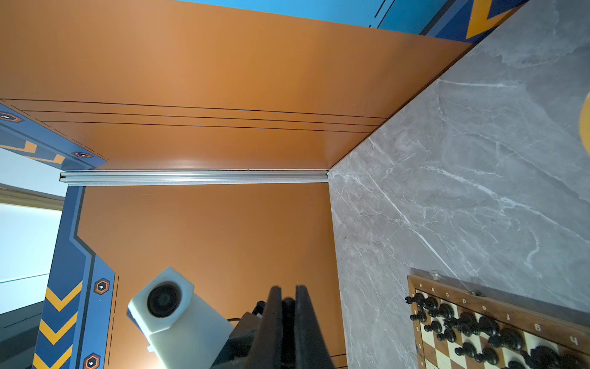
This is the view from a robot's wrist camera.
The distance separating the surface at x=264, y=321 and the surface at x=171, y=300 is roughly 11.6 cm.
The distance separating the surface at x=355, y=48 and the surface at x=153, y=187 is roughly 77.6 cm.
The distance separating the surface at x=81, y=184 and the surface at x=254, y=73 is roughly 78.1 cm.
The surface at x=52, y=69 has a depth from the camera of 31.2 cm.
